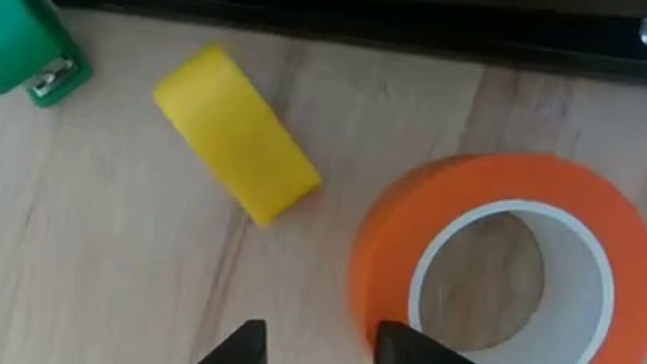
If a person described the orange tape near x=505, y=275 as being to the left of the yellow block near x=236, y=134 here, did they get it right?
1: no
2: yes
1
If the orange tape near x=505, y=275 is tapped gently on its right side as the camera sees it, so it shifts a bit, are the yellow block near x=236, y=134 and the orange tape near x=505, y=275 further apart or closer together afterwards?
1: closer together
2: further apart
1
